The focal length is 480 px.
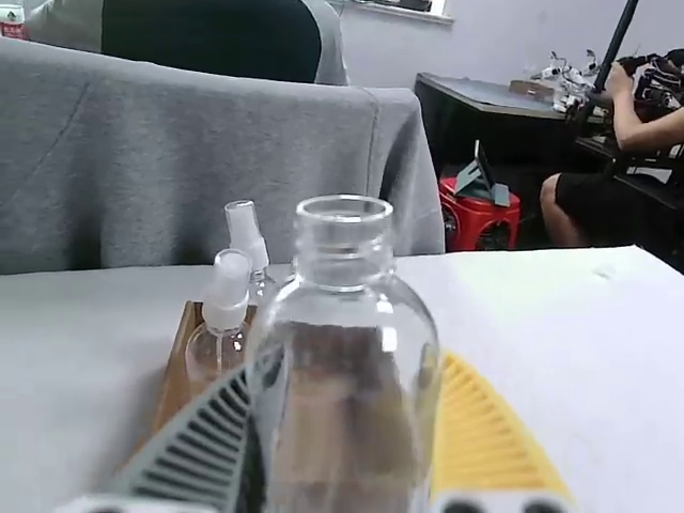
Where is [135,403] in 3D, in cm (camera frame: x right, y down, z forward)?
(-14.6, 10.1, 34.0)

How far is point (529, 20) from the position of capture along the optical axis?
2.372 meters

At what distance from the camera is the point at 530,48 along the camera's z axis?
2426 mm

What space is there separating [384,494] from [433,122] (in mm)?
2237

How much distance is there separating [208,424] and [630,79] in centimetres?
195.5

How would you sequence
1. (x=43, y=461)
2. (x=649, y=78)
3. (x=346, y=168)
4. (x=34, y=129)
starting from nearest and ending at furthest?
(x=43, y=461) < (x=34, y=129) < (x=346, y=168) < (x=649, y=78)

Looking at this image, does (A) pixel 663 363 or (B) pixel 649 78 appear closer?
(A) pixel 663 363

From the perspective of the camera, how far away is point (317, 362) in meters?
0.098

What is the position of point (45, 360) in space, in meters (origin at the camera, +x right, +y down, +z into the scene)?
(-0.222, 0.076, 0.363)

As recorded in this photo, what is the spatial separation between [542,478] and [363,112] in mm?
432

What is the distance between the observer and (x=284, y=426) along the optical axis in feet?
0.329

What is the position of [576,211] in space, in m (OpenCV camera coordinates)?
(0.816, -0.166, 1.690)

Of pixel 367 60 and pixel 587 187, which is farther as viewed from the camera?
pixel 367 60

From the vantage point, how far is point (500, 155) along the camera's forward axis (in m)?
2.013

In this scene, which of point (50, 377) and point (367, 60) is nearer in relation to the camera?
point (50, 377)

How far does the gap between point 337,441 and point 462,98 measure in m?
2.038

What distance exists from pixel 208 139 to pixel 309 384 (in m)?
0.377

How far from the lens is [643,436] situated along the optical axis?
38.2 cm

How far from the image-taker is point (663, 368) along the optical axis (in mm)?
464

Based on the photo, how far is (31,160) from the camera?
1.366 feet

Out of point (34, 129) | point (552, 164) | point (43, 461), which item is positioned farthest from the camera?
point (552, 164)

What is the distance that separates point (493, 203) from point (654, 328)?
117.3cm

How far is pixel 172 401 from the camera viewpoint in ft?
0.963
